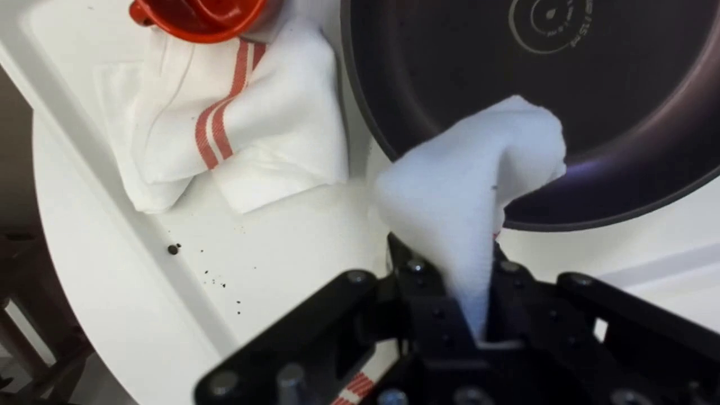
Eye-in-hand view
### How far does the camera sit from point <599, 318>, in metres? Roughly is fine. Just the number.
0.11

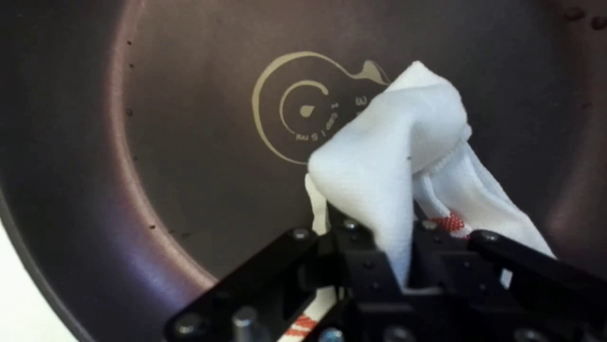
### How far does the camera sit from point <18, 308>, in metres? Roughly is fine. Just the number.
0.27

